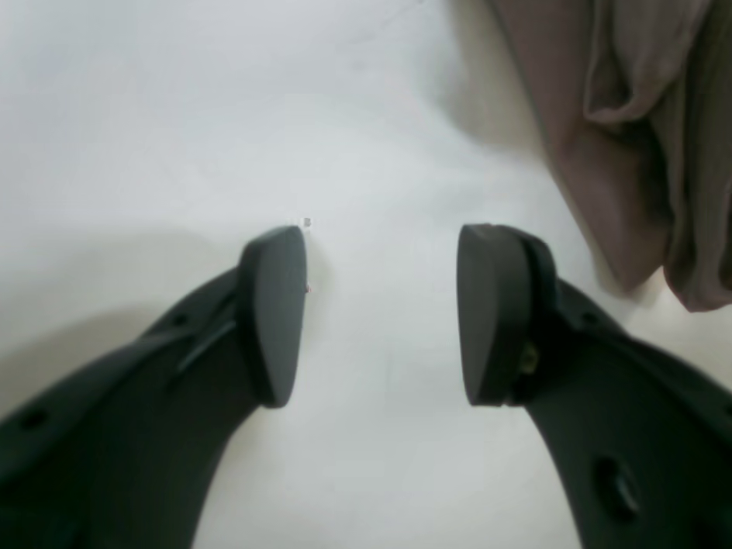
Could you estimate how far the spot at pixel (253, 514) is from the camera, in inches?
Around 6.3 inches.
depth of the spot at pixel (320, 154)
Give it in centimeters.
Around 16.5 centimeters.
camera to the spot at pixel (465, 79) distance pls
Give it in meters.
Around 0.175 meters.
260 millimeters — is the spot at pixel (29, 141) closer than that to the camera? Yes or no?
Yes.
